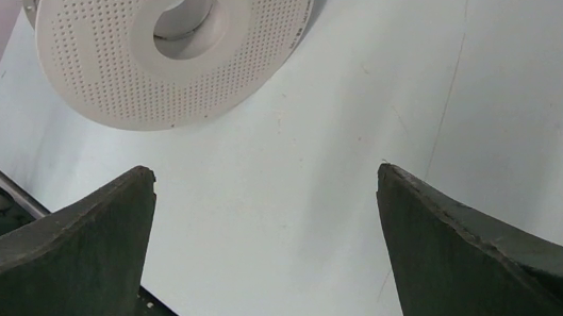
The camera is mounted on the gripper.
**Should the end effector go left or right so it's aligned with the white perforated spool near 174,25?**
left

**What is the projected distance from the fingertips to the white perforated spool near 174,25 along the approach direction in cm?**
17.5 cm

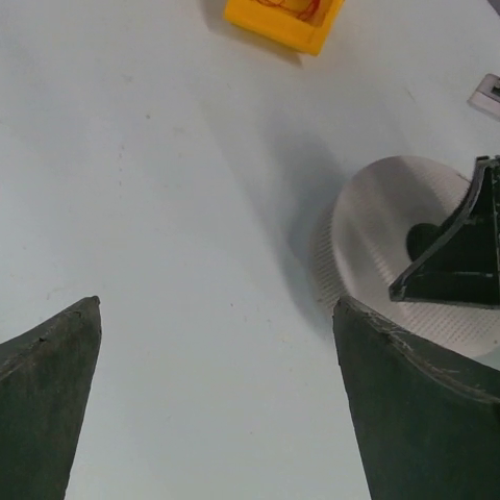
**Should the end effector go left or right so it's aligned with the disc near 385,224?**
right

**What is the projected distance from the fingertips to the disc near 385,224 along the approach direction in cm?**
20.4 cm

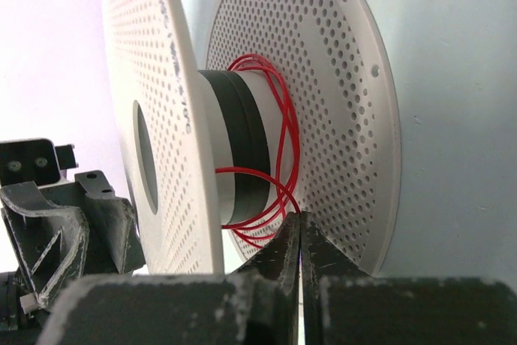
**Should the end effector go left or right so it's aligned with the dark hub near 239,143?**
left

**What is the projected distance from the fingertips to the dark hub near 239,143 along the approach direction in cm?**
2.5 cm

